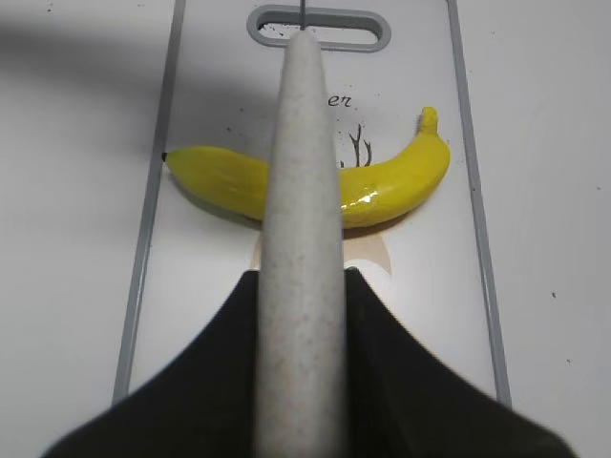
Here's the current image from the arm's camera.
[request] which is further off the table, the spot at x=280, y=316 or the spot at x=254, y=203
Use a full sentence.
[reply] Of the spot at x=280, y=316 and the spot at x=254, y=203, the spot at x=280, y=316 is higher.
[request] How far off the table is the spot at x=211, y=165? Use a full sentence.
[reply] Measured up from the table, the spot at x=211, y=165 is at 1.3 inches.
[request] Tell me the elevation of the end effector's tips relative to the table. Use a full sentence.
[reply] The fingertips are 6.6 inches off the table.
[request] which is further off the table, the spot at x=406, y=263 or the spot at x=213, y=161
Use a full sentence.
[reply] The one that's higher is the spot at x=213, y=161.
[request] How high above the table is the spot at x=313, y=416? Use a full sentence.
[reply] The spot at x=313, y=416 is 7.9 inches above the table.
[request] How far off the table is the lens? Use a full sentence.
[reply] The camera is 11.4 inches above the table.
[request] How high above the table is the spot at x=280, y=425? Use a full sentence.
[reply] Measured up from the table, the spot at x=280, y=425 is at 7.9 inches.
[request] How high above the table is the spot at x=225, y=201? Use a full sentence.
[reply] The spot at x=225, y=201 is 0.9 inches above the table.
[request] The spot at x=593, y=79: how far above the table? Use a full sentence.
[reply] Relative to the table, the height of the spot at x=593, y=79 is 0.0 inches.
